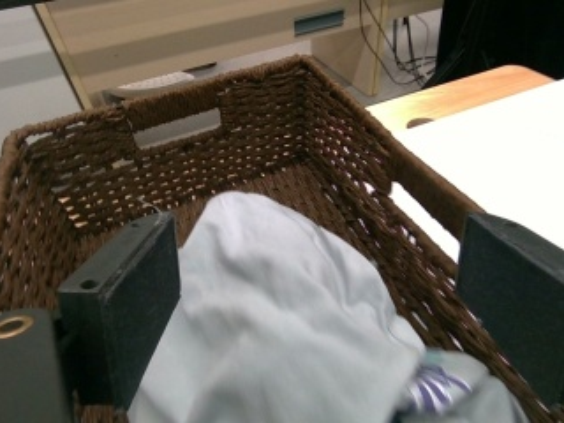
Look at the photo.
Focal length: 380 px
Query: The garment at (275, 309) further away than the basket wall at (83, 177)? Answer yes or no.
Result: no
